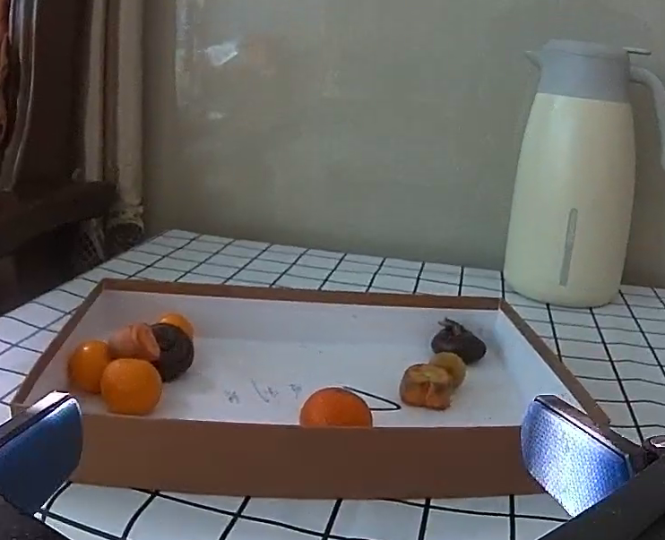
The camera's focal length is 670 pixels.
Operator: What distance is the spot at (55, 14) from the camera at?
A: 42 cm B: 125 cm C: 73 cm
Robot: C
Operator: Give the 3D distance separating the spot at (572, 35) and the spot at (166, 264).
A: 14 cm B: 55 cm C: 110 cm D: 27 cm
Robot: B
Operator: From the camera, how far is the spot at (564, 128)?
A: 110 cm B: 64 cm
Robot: B
